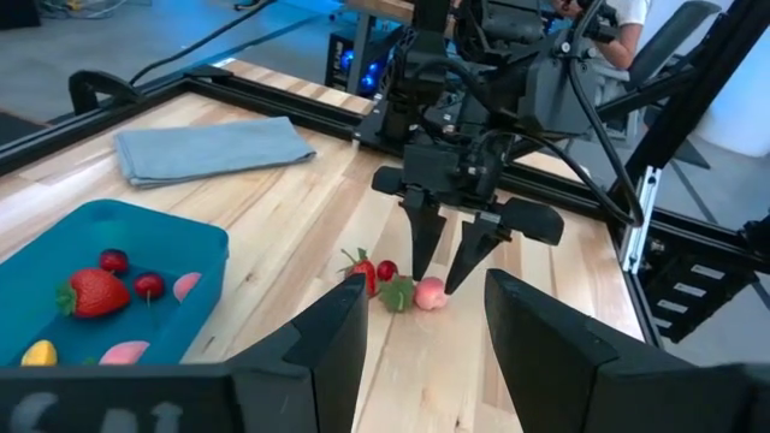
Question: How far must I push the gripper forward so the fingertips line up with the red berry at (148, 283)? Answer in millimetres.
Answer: 197mm.

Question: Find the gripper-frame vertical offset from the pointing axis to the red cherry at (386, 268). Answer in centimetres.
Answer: Down by 13.1cm.

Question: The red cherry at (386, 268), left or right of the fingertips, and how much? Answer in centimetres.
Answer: Left by 1.3cm.

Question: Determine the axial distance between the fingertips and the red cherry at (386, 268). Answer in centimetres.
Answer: 26.9cm.

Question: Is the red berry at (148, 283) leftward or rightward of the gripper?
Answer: Left.

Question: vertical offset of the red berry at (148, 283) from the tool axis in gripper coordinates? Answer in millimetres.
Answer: Down by 109mm.

